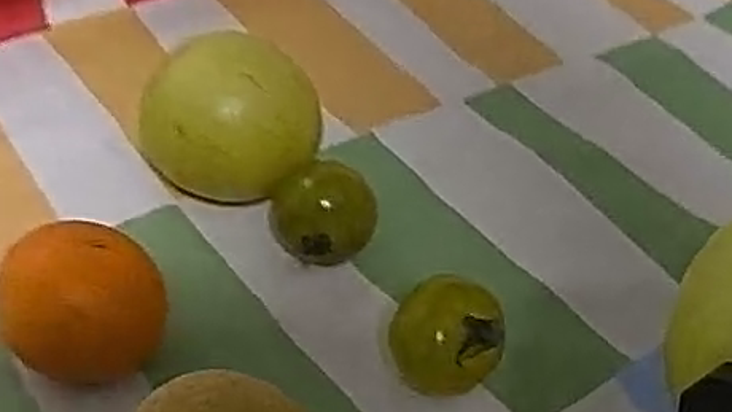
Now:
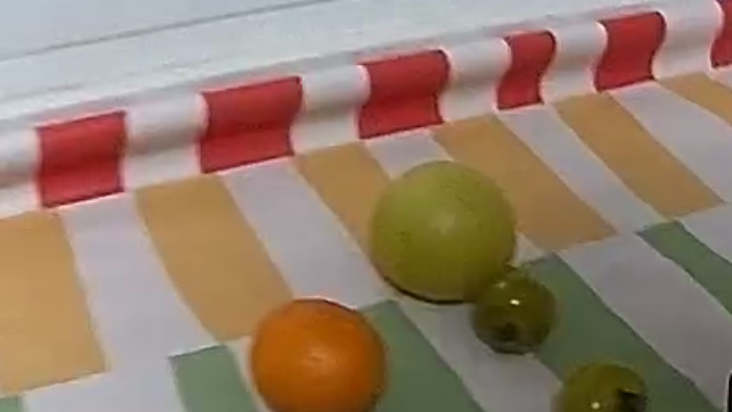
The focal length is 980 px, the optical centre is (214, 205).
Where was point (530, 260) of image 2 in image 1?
[340, 143]
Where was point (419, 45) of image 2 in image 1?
out of view
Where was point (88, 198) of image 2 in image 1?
out of view
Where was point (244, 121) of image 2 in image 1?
out of view
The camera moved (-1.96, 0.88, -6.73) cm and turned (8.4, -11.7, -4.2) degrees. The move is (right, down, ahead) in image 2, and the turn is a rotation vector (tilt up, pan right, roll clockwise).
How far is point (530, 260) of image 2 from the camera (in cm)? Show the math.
Match in image 1: (340, 143)
Lens distortion: too large to triangulate
Depth ≈ 36.4 cm
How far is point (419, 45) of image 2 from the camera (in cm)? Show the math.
Match in image 1: out of view, so can't triangulate
Depth ≈ 44.0 cm
